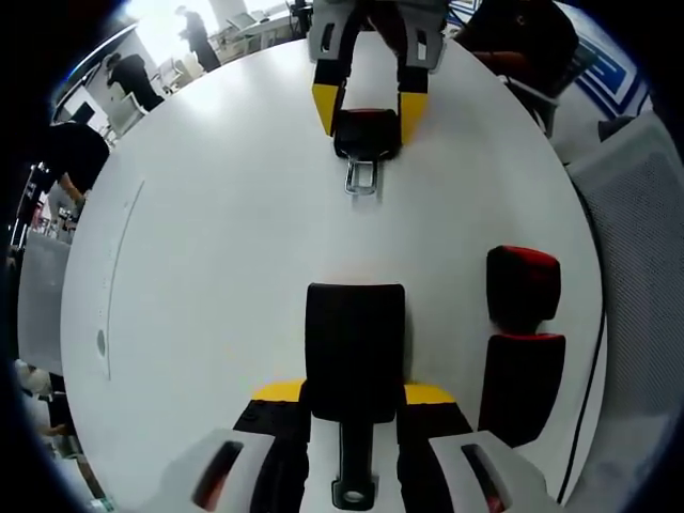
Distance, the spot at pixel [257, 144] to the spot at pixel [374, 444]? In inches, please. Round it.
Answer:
11 inches
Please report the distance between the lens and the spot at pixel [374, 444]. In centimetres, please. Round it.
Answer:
11 centimetres
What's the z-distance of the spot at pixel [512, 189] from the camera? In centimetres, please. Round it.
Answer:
15 centimetres
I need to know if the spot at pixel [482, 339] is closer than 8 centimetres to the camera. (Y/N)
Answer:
N
